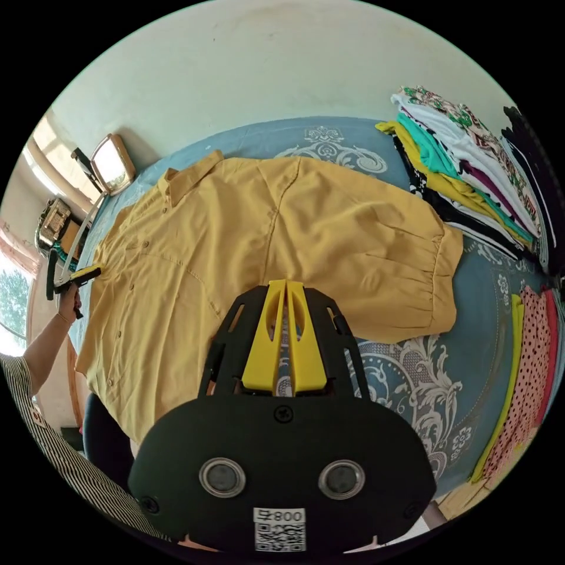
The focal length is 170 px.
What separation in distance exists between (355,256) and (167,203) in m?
0.561

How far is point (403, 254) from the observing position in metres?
0.218

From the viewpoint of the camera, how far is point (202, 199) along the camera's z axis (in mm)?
373

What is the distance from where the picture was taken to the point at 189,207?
0.375 metres

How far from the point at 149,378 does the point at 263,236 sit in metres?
0.366

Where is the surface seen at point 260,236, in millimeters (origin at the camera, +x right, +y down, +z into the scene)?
(-38, -87, 281)

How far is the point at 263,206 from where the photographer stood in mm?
310

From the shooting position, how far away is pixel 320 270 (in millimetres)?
240

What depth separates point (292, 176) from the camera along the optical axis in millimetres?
320

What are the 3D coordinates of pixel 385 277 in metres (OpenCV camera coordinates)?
(0.153, -0.013, 0.216)

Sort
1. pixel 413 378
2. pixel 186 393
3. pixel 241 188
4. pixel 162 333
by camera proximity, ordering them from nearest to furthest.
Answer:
pixel 413 378 < pixel 186 393 < pixel 162 333 < pixel 241 188

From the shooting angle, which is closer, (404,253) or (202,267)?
(404,253)

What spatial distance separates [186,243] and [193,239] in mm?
20

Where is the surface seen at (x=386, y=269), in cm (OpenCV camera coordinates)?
(15.6, -2.5, 21.8)

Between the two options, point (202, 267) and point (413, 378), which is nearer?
point (413, 378)

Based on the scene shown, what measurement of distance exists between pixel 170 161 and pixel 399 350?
1.140 meters

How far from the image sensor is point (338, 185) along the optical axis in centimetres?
29.0

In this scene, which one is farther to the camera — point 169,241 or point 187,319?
point 169,241

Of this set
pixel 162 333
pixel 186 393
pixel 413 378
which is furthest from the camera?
pixel 162 333

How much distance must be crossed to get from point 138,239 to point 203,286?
1.234 ft

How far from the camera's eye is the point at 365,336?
20.1 cm

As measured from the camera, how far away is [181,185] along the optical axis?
391 mm

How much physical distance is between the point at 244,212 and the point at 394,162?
42.1cm
